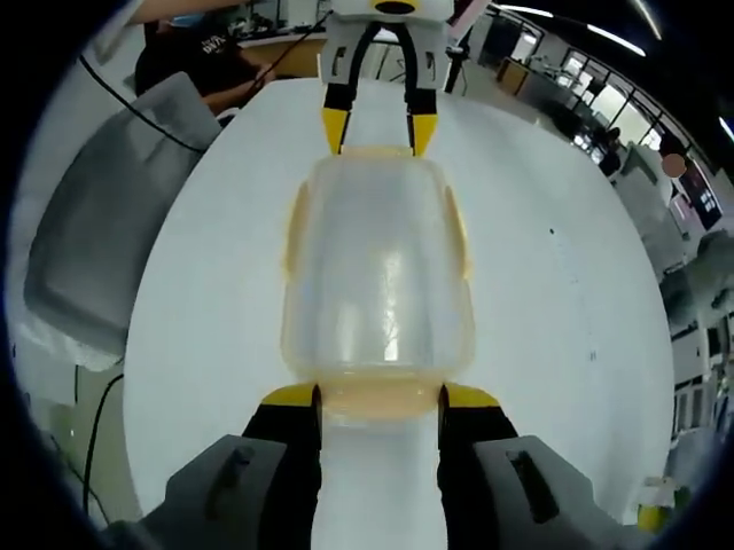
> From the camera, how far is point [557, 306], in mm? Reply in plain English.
The estimated depth of point [557, 306] from the camera is 255 mm.
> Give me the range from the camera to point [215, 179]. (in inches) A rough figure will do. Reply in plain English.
Point [215, 179] appears at a camera distance of 11 in.
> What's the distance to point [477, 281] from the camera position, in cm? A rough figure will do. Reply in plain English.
The camera sees point [477, 281] at a depth of 25 cm.
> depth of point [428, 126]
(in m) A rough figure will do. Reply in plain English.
Point [428, 126] appears at a camera distance of 0.17 m.
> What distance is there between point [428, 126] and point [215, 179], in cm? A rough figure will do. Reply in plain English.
The Euclidean distance from point [428, 126] to point [215, 179] measures 30 cm.
